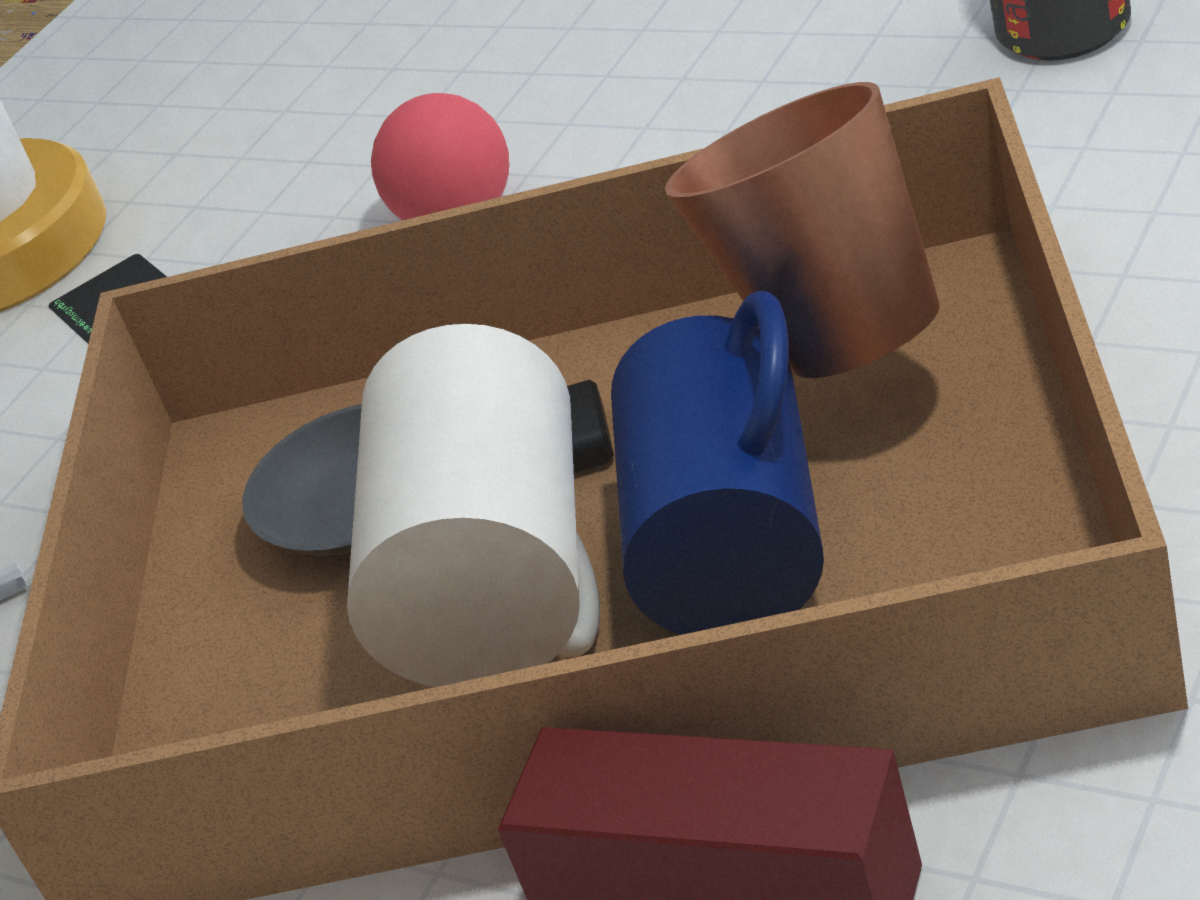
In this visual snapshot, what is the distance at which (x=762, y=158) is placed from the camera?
0.914 meters

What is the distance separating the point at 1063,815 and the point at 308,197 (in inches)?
22.91

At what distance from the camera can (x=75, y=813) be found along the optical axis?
773mm

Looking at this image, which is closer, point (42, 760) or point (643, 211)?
point (42, 760)

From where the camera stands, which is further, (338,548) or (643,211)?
(643,211)

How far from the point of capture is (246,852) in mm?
788

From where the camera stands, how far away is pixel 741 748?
71.8 cm

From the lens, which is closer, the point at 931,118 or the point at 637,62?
the point at 931,118

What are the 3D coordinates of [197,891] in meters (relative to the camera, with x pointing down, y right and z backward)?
(0.155, -0.142, -0.800)

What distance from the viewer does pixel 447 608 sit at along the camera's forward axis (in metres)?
0.782

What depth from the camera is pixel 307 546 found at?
2.988 feet

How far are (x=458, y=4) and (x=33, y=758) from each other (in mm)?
626

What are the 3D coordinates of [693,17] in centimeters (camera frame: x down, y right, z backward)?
(-23.1, 5.0, -121.5)

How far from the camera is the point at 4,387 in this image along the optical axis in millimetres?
1105

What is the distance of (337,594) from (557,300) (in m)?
0.176

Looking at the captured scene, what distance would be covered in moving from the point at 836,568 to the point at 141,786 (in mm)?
267

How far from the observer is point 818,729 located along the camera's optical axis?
0.761m

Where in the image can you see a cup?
(816, 226)

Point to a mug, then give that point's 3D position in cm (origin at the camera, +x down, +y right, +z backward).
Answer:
[467,511], at (2.1, -4.4, -75.9)
